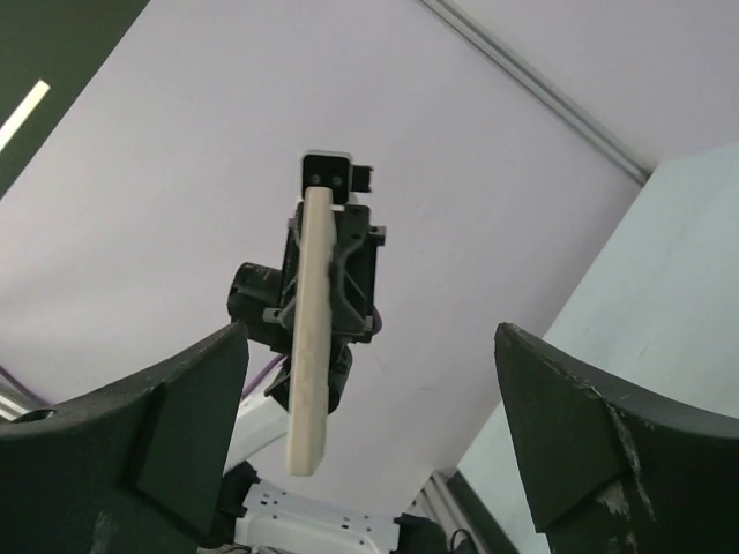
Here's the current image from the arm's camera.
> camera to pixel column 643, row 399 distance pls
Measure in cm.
~8.3 cm
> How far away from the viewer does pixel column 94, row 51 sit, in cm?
~76.1 cm
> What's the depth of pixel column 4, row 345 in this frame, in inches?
~30.1 in
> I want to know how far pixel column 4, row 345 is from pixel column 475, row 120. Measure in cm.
~92.9 cm
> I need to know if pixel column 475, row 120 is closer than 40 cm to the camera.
No
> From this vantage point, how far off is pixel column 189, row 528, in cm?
~10.1 cm
